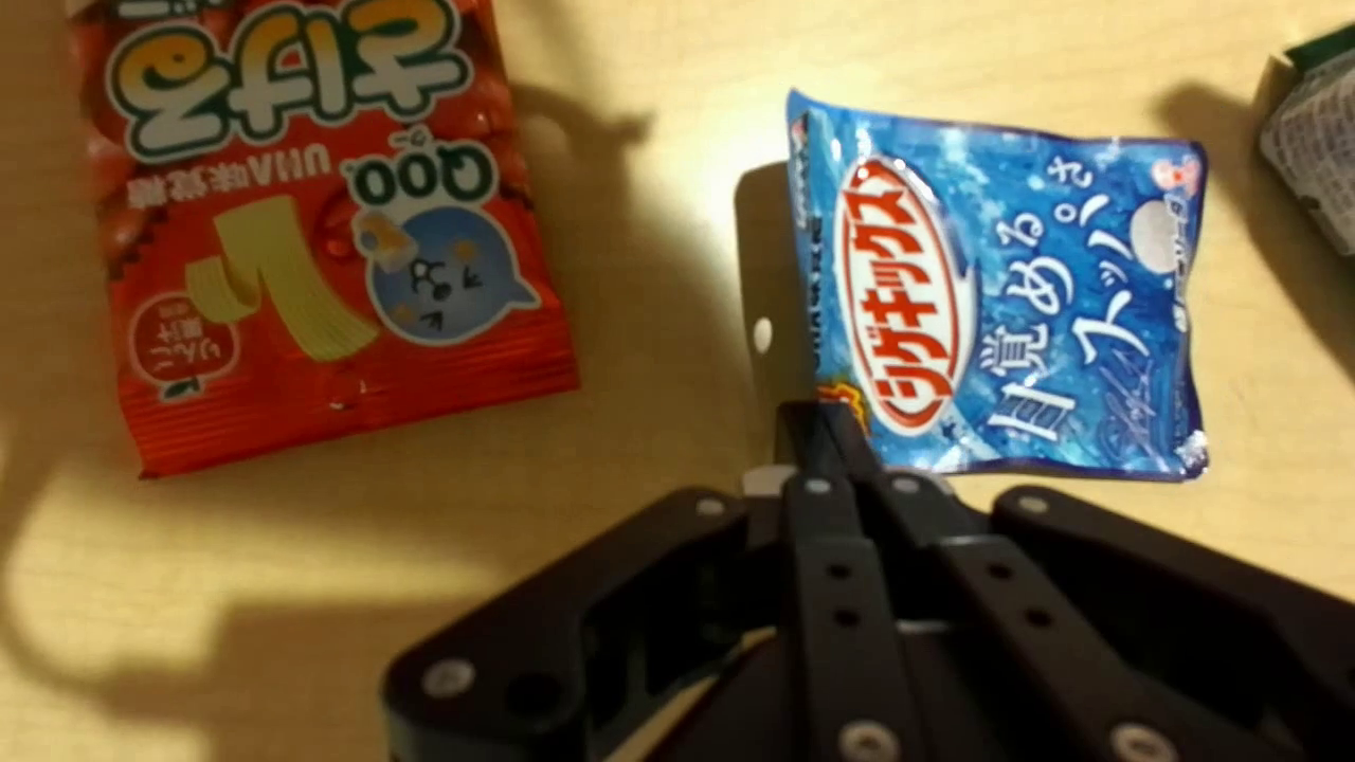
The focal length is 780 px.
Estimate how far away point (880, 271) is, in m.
0.17
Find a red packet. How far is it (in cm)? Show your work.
Position in the image: (336, 303)
Endpoints: (101, 243), (519, 154)
Size in pixels = √((519 − 101)² + (243 − 154)²) = 427 px
True size ≈ 9.5 cm
Depth = focal length × true size ÷ size in pixels = 780 × 9.5 ÷ 427 = 17.4 cm
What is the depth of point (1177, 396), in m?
0.18
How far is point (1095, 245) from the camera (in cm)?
17.8
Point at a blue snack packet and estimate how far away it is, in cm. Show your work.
Position in the image: (995, 239)
Endpoints: (804, 280), (1184, 293)
Size in pixels = √((1184 − 804)² + (293 − 280)²) = 380 px
True size ≈ 9.1 cm
Depth = focal length × true size ÷ size in pixels = 780 × 9.1 ÷ 380 = 18.7 cm
